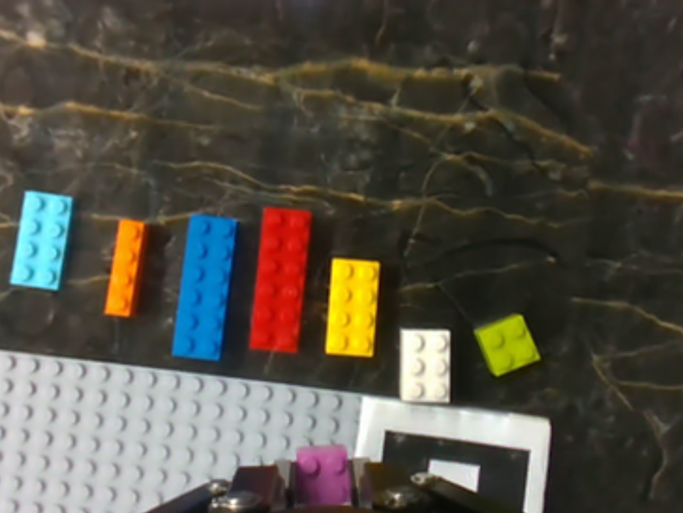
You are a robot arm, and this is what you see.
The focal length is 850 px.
Query: Find the distance between pixel <59, 72> and the camera. A rough figure will do.
Result: 295 mm
Query: Say the depth of pixel <130, 373>. A rough figure will do.
Result: 290 mm
Query: So how far away from us is pixel <644, 433> in this picture? A rough figure will do.
Result: 296 mm
